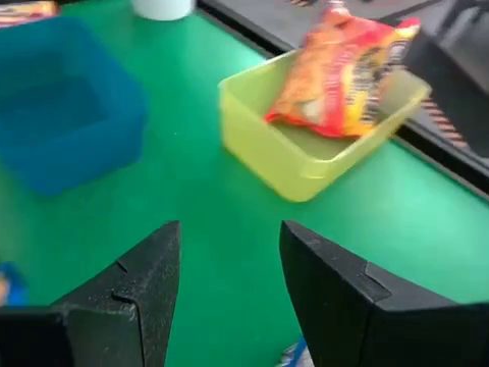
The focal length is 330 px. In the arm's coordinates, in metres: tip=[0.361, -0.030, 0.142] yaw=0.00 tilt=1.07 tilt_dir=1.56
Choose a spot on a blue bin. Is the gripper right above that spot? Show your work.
Blue bin: pixel (58, 97)
Going straight down, the gripper lands at: (217, 355)
Offset right in the picture ≈ -0.177 m
Offset up in the picture ≈ 0.263 m
Picture right, in the arm's axes = (cos(yaw), sin(yaw)) = (cos(0.00), sin(0.00)) = (1.000, 0.000)
Picture up, in the arm's axes = (-sin(yaw), cos(yaw)) = (0.000, 1.000)
Move = offset right × picture right + offset up × picture up = -0.177 × (1.000, 0.000) + 0.263 × (0.000, 1.000) = (-0.177, 0.263) m
Target = tip + move = (0.361, -0.030) + (-0.177, 0.263) = (0.184, 0.233) m
Distance to move = √((-0.177)² + 0.263²) = 0.317 m
Lined up (within 0.02 m)? 0.317 ≥ 0.02, so no
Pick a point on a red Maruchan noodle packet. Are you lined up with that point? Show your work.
Red Maruchan noodle packet: pixel (327, 101)
Going straight down, the gripper lands at: (217, 355)
Offset right in the picture ≈ 0.116 m
Offset up in the picture ≈ 0.229 m
Picture right, in the arm's axes = (cos(yaw), sin(yaw)) = (cos(0.00), sin(0.00)) = (1.000, 0.000)
Picture up, in the arm's axes = (-sin(yaw), cos(yaw)) = (0.000, 1.000)
Move = offset right × picture right + offset up × picture up = 0.116 × (1.000, 0.000) + 0.229 × (0.000, 1.000) = (0.116, 0.229) m
Target = tip + move = (0.361, -0.030) + (0.116, 0.229) = (0.477, 0.199) m
Distance to move = √(0.116² + 0.229²) = 0.257 m
Lined up (within 0.02 m)? 0.257 ≥ 0.02, so no
